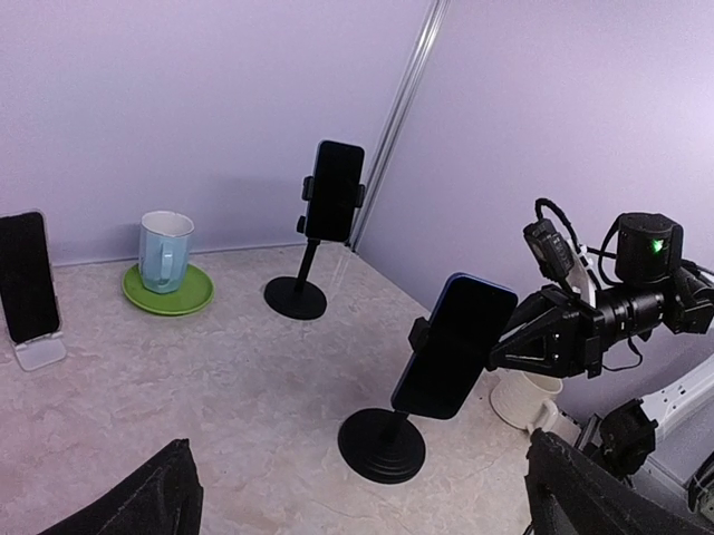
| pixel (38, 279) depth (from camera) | 35 centimetres |
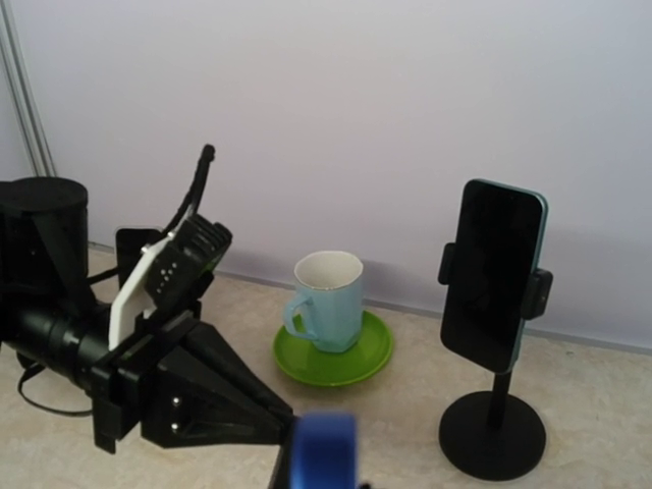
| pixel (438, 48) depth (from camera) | 56 centimetres |
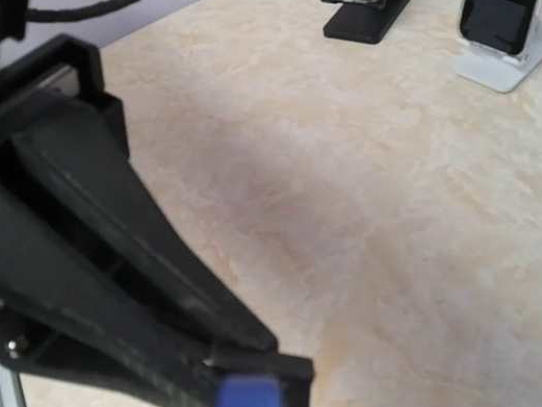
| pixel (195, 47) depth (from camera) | 64 centimetres |
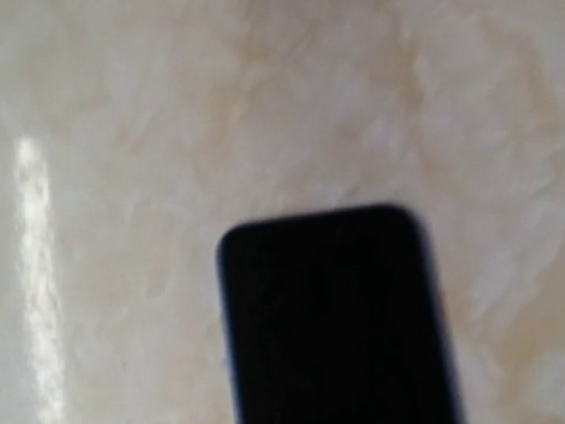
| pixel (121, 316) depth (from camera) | 25 centimetres |
